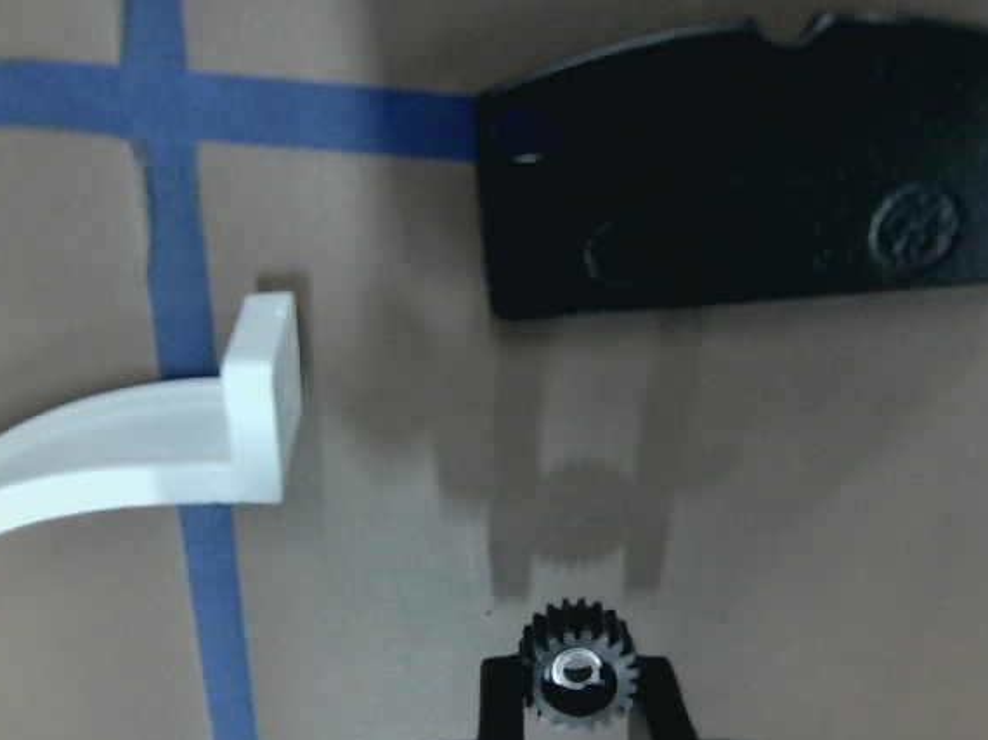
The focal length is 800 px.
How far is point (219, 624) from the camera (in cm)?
16.8
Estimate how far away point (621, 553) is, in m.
0.17
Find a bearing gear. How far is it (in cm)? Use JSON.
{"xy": [579, 668], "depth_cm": 14.9}
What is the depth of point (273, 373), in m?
0.11
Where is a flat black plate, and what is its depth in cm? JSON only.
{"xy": [768, 163], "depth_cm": 11.7}
